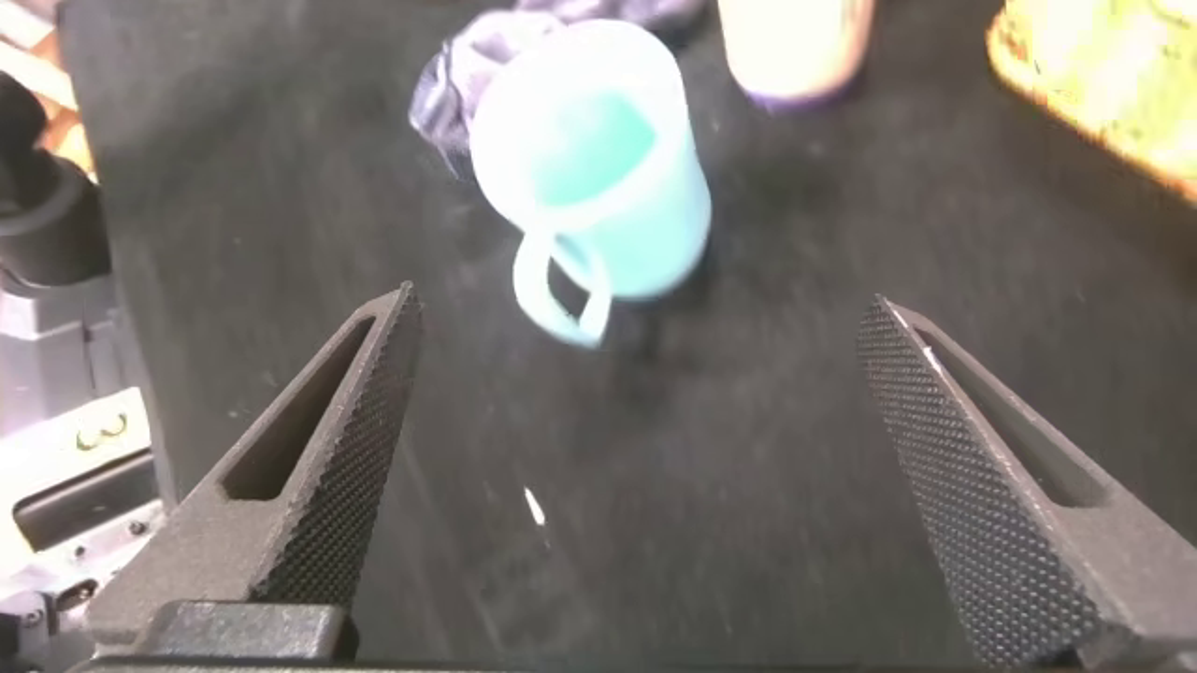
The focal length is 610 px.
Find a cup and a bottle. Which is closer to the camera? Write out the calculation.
Cup: pixel (575, 85), depth ≈ 22.6 cm
Bottle: pixel (795, 40), depth ≈ 25.0 cm
Depths: 22.6 < 25.0
Answer: cup
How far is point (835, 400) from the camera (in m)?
0.241
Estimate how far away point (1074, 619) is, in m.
0.068
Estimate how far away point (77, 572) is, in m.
0.387
